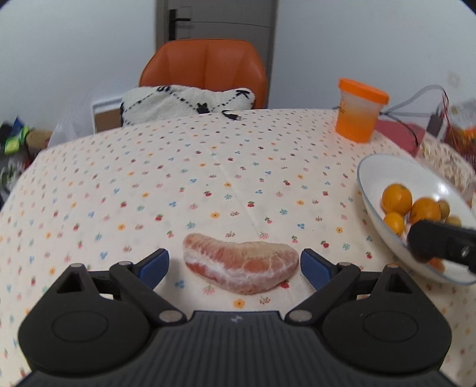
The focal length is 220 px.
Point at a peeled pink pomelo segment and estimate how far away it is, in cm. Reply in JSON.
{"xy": [242, 269], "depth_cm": 13.9}
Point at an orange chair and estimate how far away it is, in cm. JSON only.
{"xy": [205, 71], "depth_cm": 75.6}
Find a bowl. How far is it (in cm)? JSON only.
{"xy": [384, 170], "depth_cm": 24.1}
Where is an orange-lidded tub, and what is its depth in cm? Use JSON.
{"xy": [358, 110], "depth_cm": 32.8}
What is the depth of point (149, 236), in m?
0.18
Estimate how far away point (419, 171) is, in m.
0.24
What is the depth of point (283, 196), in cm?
22.9
